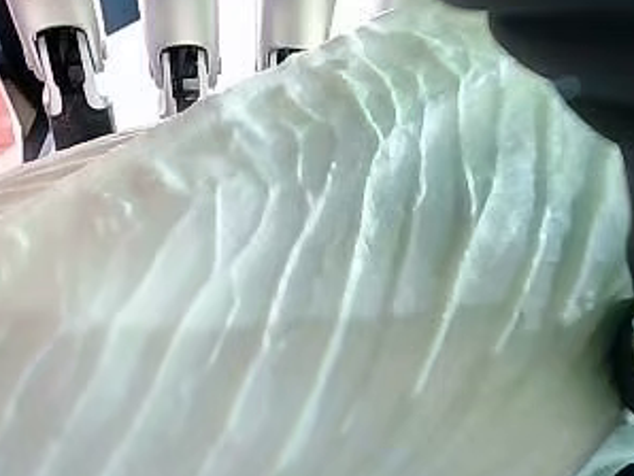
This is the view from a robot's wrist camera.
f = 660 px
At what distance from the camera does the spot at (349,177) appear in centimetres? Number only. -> 10.6
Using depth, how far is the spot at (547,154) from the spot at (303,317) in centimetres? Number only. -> 5.2
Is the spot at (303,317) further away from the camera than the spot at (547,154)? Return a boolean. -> false
